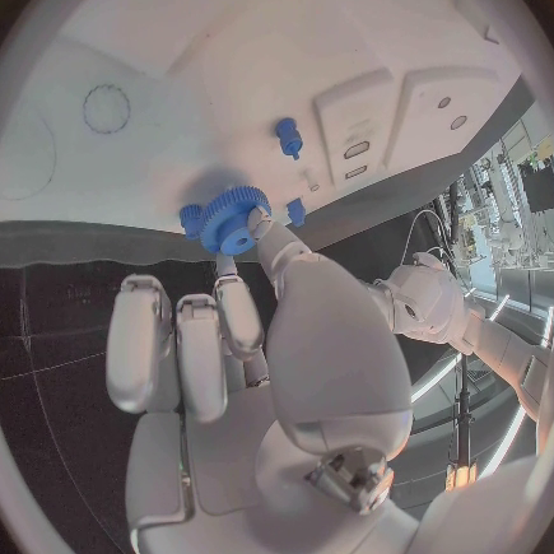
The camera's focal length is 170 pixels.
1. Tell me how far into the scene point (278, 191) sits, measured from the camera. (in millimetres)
178
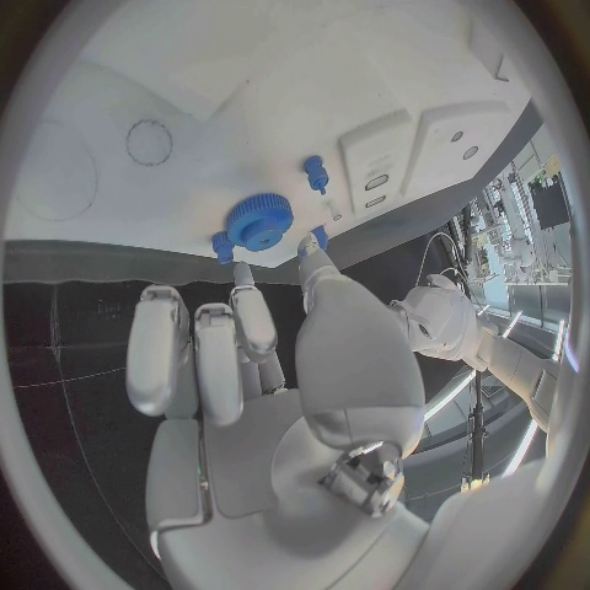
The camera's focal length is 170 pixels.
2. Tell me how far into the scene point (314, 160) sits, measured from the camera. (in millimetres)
100
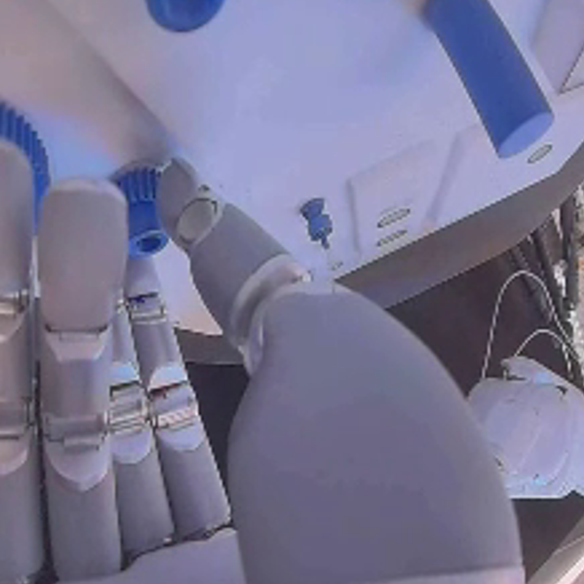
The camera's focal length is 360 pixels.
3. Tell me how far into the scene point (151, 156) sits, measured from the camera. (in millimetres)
116
